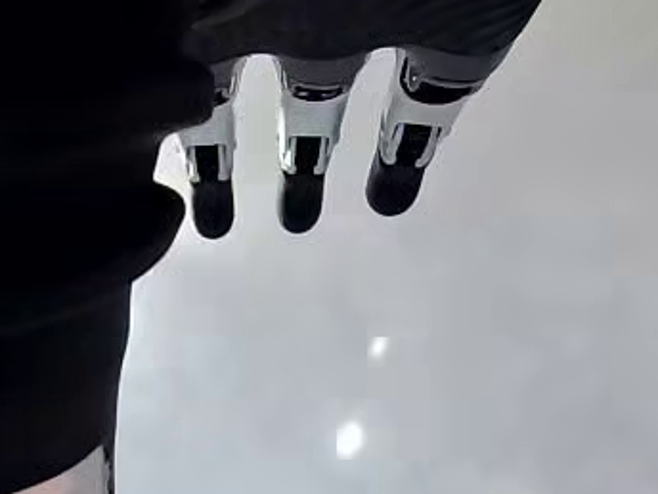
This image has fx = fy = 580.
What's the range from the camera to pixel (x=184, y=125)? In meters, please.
0.061 m
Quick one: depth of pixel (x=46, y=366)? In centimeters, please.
5.5 cm
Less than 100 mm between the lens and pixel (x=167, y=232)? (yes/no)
yes
